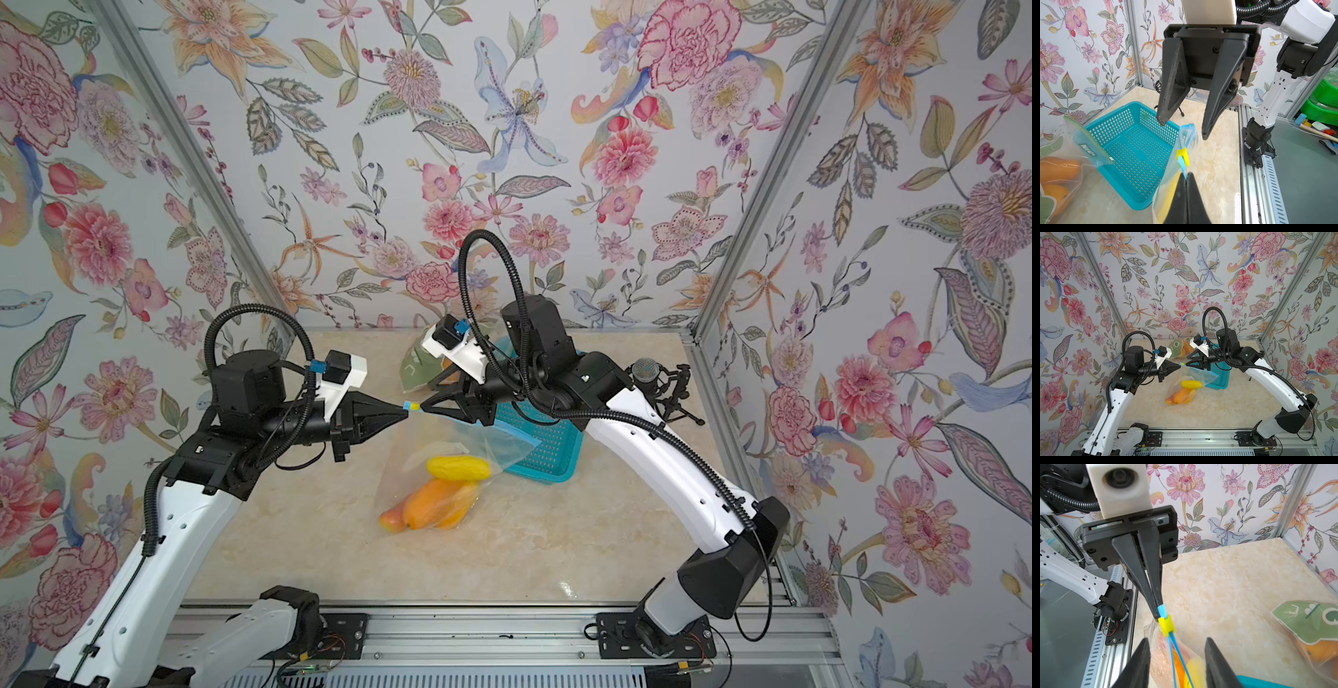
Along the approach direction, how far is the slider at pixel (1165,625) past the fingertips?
~2.2 centimetres
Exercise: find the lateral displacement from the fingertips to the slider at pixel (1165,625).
1.3 centimetres to the left
